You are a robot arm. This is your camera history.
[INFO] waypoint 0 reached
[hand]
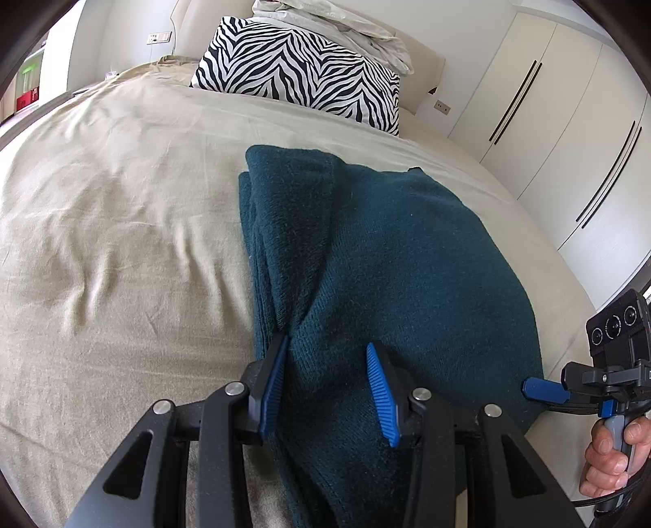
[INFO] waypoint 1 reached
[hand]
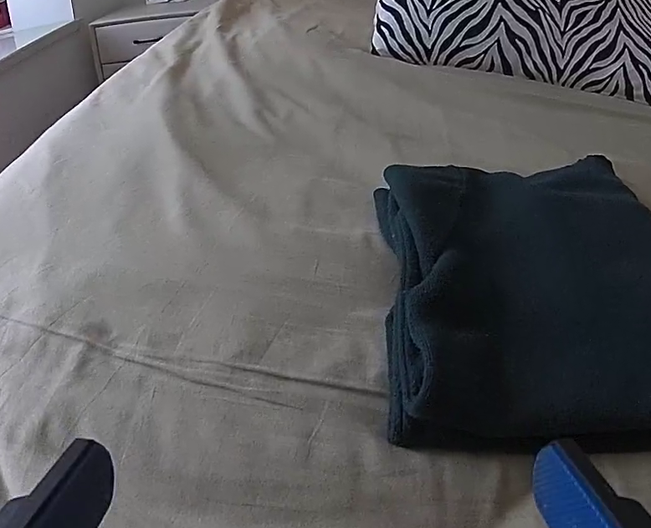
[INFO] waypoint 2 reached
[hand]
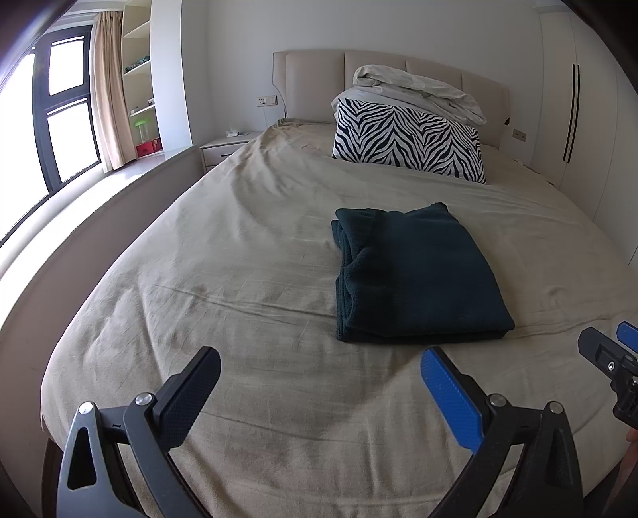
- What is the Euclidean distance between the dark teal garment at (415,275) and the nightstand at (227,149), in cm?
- Approximately 179.4 cm.
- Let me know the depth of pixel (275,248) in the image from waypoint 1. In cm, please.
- Approximately 39.0 cm.
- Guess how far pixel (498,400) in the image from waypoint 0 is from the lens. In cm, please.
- Approximately 11.5 cm.
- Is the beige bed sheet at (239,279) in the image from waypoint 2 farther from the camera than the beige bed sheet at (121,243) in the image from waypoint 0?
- Yes.
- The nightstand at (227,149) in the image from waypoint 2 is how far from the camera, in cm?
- Approximately 158.3 cm.
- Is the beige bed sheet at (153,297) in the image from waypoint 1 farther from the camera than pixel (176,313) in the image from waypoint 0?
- Yes.
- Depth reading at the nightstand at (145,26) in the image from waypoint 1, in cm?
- Approximately 164.4 cm.
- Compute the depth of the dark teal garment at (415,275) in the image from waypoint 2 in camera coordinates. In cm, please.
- Approximately 29.7 cm.
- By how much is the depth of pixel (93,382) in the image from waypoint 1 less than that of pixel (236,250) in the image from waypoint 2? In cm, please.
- 9.9 cm.
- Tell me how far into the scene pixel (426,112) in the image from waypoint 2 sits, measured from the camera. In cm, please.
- Approximately 75.1 cm.
